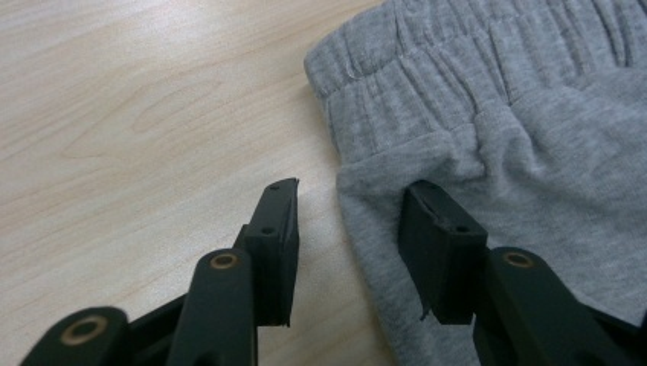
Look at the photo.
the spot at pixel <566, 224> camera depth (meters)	0.09
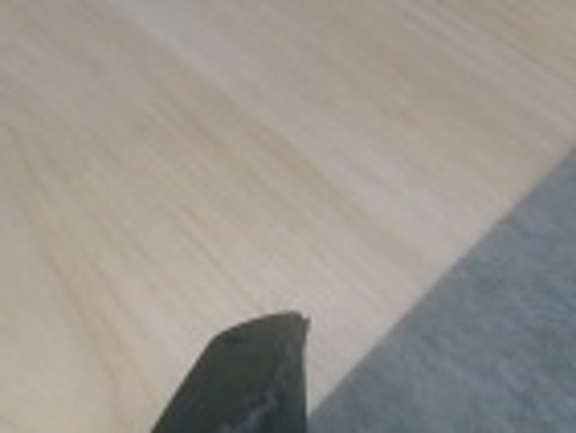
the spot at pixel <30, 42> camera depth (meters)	0.16
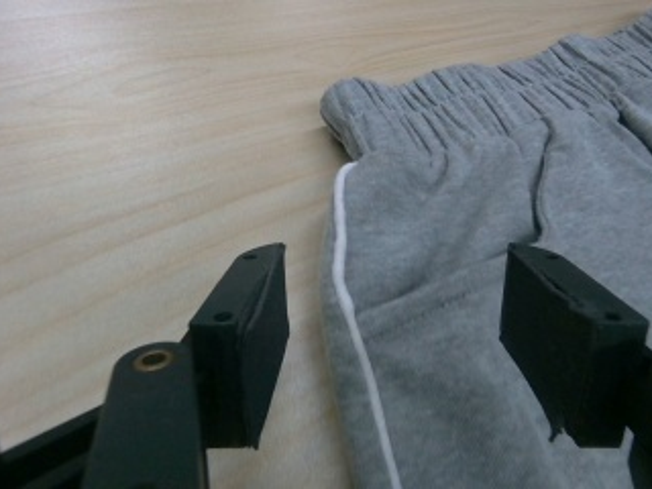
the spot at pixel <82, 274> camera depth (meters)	0.13
